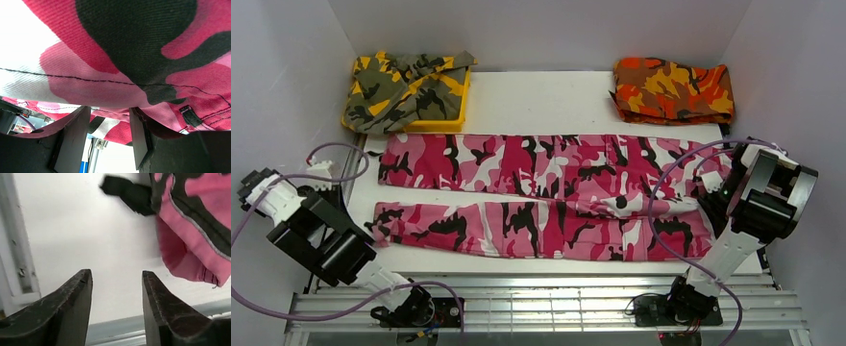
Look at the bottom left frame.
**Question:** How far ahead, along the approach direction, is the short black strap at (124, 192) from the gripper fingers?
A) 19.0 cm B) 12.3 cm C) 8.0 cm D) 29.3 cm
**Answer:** C) 8.0 cm

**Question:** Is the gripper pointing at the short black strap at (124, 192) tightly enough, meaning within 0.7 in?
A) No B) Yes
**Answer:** B) Yes

